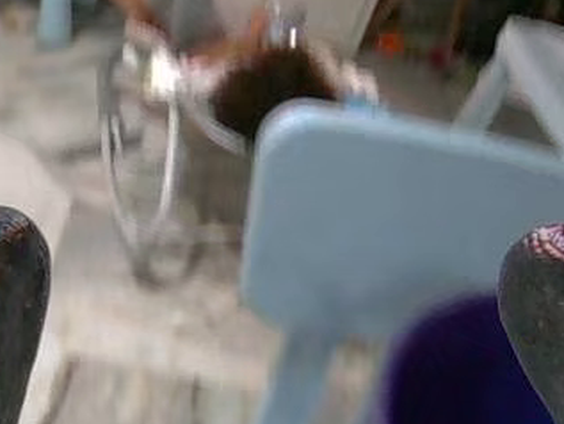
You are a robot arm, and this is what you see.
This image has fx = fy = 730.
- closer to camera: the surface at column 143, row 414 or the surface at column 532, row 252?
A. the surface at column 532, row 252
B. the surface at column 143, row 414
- A
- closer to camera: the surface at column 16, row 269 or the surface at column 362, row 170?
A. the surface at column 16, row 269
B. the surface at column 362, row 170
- A
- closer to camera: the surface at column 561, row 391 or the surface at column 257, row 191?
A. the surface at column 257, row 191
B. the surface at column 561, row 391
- B
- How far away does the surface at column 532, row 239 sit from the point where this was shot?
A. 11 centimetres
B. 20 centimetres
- A
